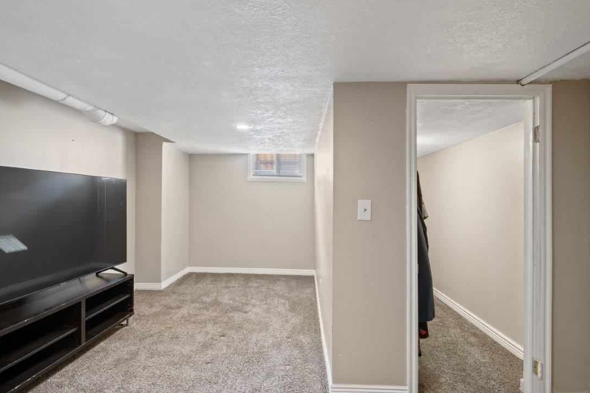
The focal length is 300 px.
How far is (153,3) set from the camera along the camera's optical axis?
3.71 feet

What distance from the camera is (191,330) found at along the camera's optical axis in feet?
9.49

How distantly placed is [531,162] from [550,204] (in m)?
0.29

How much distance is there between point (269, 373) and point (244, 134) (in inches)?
96.0

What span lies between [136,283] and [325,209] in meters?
3.19

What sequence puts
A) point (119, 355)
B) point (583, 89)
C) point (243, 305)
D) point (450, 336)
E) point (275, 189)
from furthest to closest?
point (275, 189) → point (243, 305) → point (450, 336) → point (119, 355) → point (583, 89)

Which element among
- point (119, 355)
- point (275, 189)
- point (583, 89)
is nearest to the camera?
point (583, 89)

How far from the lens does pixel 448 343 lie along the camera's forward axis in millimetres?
2712

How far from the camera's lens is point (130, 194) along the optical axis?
410 centimetres

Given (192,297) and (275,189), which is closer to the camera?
(192,297)

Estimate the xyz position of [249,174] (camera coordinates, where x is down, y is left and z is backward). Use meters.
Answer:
(-0.40, 0.82, -5.18)

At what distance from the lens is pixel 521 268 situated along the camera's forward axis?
2488 millimetres

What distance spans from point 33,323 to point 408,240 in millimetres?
2768

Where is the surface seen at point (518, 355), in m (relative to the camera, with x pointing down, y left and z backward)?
(1.32, -1.85, -2.49)

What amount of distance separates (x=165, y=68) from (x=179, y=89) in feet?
1.18

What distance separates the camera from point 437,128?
273 cm

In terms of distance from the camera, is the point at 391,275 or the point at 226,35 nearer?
the point at 226,35

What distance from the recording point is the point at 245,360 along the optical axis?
2.38 metres

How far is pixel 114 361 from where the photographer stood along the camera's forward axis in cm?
232

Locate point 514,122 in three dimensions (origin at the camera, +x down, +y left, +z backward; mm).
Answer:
(-628, -1858, -2533)

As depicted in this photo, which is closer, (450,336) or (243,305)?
(450,336)

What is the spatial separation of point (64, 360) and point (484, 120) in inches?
150

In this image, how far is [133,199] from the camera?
4161 millimetres
